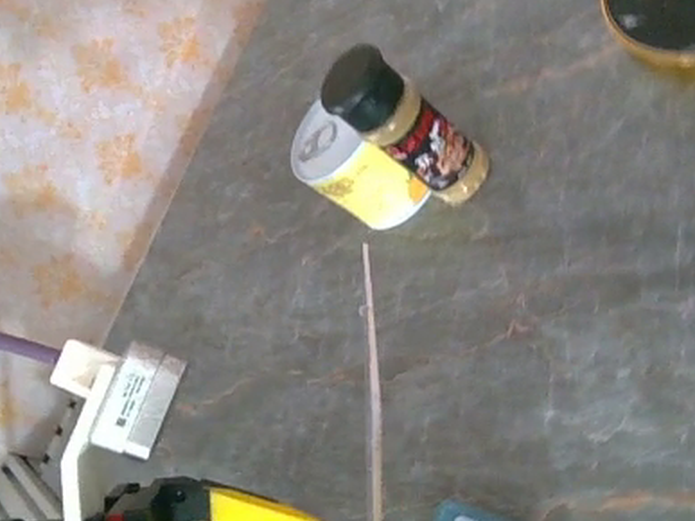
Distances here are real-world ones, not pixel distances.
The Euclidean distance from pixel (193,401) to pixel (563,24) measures 37 centimeters.
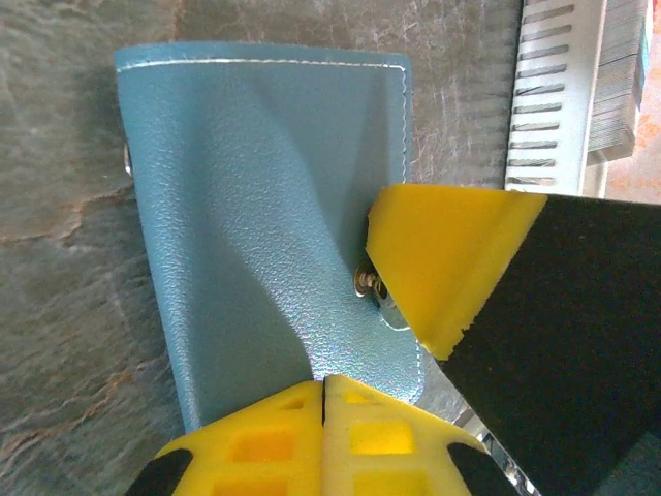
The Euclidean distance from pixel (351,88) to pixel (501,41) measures 16 centimeters.
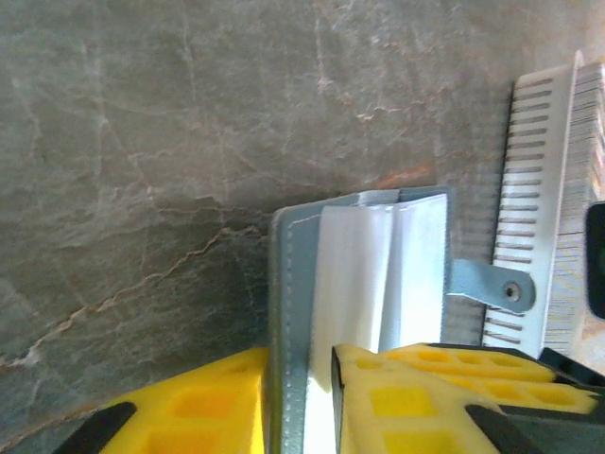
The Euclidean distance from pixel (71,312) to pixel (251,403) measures 4 centimeters.
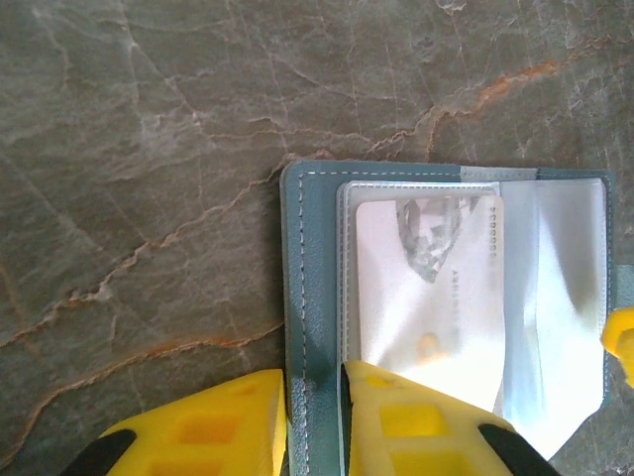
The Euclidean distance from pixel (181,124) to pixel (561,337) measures 15 centimeters.
